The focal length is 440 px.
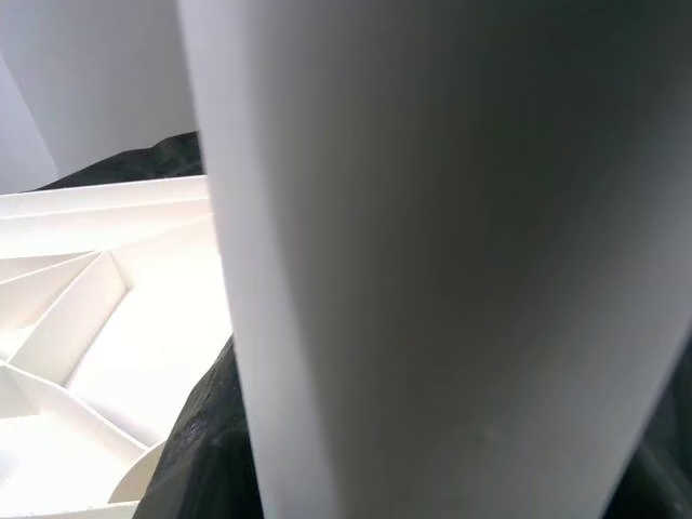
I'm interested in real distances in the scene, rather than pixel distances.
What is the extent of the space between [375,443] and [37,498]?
0.206 metres

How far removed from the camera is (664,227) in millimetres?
51

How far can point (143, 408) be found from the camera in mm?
233

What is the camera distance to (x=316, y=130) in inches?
2.00

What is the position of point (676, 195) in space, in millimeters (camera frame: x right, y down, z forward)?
(38, -7, 50)

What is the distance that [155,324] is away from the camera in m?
0.288

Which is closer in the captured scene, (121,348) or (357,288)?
(357,288)

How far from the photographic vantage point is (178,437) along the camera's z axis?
64mm

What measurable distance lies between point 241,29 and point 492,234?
1.42 inches

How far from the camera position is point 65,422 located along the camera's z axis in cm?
22.2

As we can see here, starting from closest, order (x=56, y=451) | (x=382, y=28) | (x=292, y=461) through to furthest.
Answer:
(x=382, y=28) < (x=292, y=461) < (x=56, y=451)

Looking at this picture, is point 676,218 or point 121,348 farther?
point 121,348

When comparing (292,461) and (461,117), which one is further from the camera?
(292,461)

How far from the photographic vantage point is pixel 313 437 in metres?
0.064

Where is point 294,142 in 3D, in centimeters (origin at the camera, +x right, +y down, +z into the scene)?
(-0.6, -1.3, 5.2)

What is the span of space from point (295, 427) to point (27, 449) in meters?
0.222

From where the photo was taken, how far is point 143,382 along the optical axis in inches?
9.81

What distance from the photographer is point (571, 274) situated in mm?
52

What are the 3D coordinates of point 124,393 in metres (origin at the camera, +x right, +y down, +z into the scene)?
(-0.123, 0.078, 0.242)

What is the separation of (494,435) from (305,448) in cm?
2.7

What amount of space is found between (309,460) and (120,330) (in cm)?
26.2

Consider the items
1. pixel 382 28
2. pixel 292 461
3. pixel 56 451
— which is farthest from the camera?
pixel 56 451
